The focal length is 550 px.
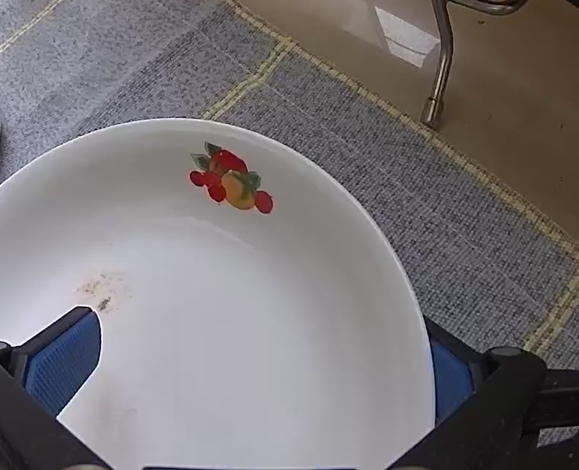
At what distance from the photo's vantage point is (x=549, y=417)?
0.09 metres

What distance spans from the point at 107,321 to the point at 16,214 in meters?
0.05

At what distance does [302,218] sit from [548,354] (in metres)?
0.09

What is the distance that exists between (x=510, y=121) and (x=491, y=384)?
13.1 centimetres

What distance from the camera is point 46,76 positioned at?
0.26m

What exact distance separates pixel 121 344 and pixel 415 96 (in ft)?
0.45

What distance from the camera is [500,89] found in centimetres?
19.2

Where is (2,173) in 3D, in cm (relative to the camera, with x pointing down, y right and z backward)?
(-2.8, -13.5, -23.6)

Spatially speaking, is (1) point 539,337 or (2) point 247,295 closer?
(1) point 539,337

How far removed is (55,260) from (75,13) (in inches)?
6.53

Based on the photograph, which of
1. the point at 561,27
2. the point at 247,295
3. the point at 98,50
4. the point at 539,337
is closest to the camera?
the point at 539,337

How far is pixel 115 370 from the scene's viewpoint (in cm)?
17.5

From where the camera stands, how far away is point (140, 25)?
0.25 metres

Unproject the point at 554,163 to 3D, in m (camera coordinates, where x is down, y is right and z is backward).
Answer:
(-0.023, 0.092, -0.175)

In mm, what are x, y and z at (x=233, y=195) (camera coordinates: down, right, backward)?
(-13, -18, -177)

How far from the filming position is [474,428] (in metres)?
0.07

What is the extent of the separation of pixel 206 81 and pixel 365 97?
0.07m

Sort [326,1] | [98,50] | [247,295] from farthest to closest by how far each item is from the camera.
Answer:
[98,50] > [326,1] > [247,295]

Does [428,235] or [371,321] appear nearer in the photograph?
[371,321]

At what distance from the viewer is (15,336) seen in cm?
17.4

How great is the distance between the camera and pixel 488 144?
18.4 cm

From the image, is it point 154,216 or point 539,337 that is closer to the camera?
point 539,337

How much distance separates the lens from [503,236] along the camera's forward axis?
0.17m
